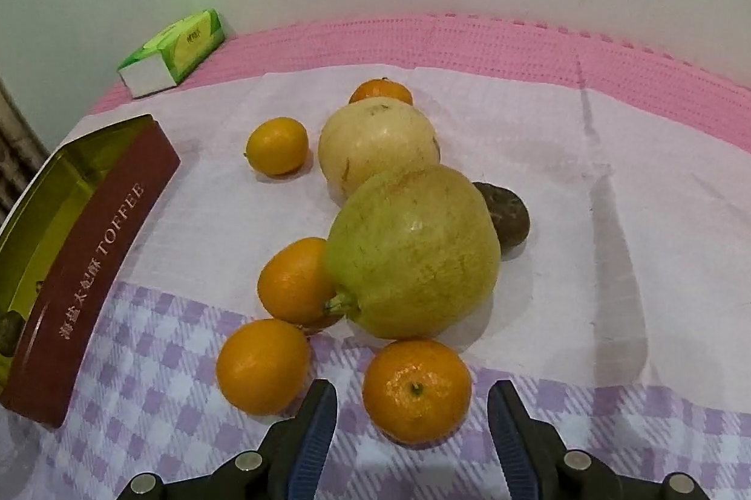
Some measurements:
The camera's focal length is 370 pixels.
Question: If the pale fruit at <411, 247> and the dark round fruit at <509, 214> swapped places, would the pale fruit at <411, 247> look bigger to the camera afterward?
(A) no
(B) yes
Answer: A

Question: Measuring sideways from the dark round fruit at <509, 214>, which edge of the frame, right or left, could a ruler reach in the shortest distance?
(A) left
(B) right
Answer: B

